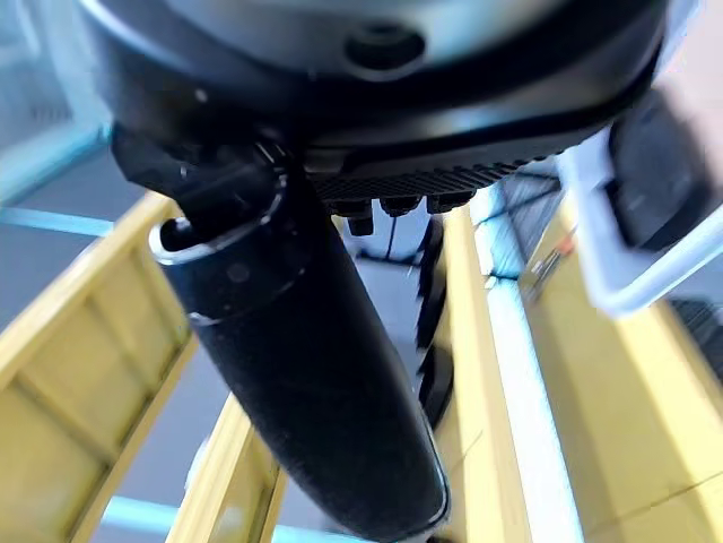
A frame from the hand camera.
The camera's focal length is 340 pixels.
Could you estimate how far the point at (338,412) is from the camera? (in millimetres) 69 mm
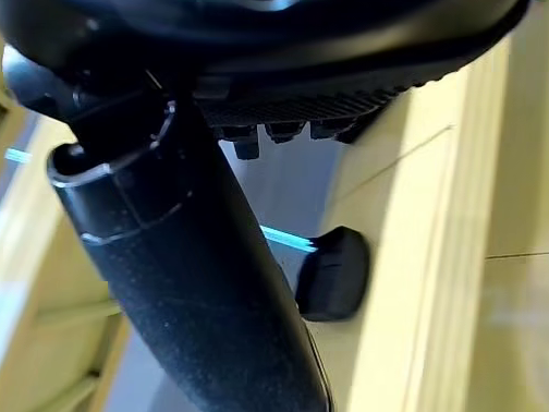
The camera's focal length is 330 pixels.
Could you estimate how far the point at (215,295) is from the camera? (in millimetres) 65 mm
